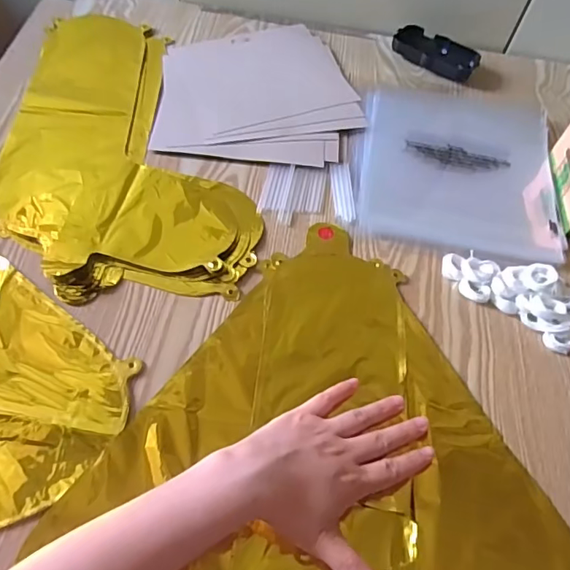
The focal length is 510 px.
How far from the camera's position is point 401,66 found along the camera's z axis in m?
0.691

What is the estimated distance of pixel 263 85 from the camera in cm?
63.1

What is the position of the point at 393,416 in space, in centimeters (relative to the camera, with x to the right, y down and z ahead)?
(8.5, 10.4, 40.7)

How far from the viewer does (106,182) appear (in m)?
0.518

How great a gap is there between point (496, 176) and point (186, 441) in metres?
0.434

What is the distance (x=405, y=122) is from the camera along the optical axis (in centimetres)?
61.3

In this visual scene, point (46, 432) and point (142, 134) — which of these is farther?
point (142, 134)

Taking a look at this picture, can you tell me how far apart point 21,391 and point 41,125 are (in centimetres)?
31.9

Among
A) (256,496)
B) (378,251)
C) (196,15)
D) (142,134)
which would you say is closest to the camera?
(256,496)

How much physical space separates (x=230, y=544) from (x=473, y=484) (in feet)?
0.613

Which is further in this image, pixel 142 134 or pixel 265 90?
pixel 265 90

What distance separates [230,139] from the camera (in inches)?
22.83

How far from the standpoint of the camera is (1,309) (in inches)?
16.86

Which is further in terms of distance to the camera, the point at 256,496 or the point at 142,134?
the point at 142,134

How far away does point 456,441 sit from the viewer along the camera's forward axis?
408 millimetres

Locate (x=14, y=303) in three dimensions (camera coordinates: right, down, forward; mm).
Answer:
(-237, 16, 431)

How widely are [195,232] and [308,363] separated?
0.559 feet

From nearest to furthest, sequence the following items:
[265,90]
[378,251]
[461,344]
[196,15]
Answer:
[461,344] < [378,251] < [265,90] < [196,15]

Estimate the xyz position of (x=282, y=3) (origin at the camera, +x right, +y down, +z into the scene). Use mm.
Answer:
(-4, -393, 713)

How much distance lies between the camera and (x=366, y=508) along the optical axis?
37.3cm

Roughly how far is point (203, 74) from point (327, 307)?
35.7 cm

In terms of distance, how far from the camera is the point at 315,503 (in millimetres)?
339

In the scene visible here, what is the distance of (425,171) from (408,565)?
39.3 cm
